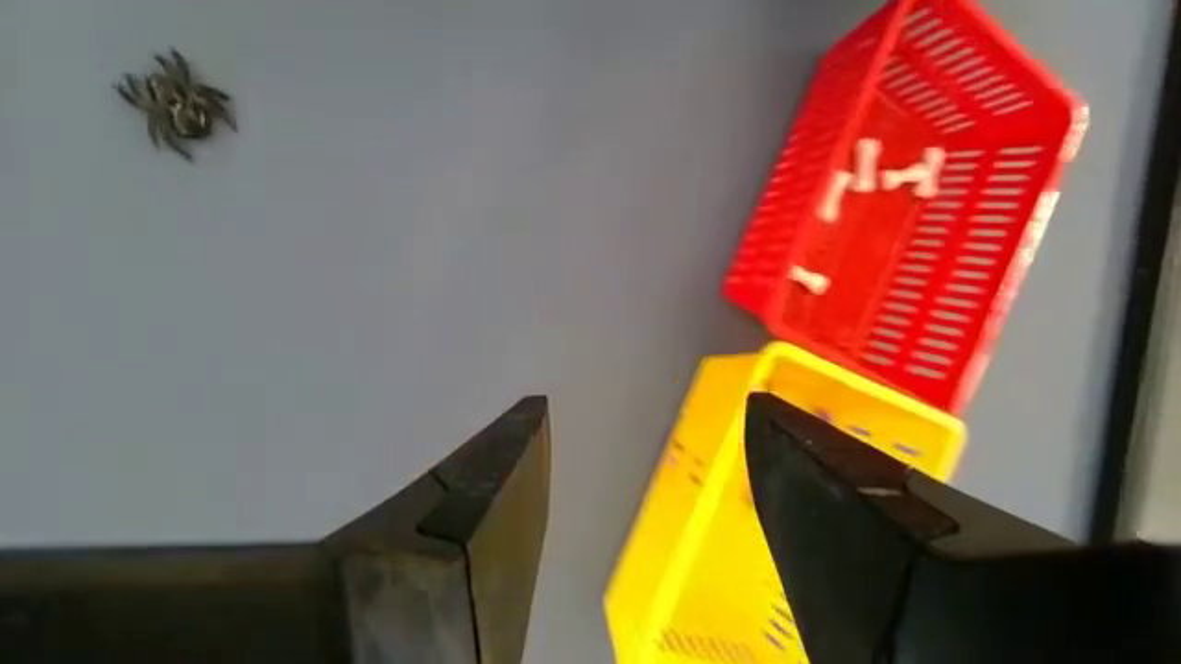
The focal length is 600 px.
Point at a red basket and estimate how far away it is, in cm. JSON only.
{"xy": [875, 273], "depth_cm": 30.1}
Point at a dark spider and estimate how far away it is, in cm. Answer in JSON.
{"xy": [181, 104], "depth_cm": 19.6}
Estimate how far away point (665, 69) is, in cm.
25.3
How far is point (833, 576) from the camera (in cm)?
7.6
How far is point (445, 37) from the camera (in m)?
0.222
